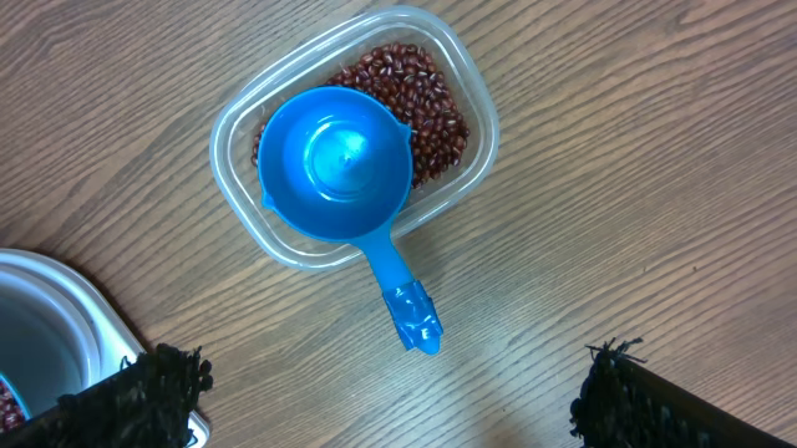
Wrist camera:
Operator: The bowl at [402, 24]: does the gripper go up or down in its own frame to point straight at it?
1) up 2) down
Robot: 1) up
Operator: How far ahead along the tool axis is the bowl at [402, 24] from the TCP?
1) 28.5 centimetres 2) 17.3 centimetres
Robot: 2) 17.3 centimetres
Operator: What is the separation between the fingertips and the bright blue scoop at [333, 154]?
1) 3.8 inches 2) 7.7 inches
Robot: 2) 7.7 inches
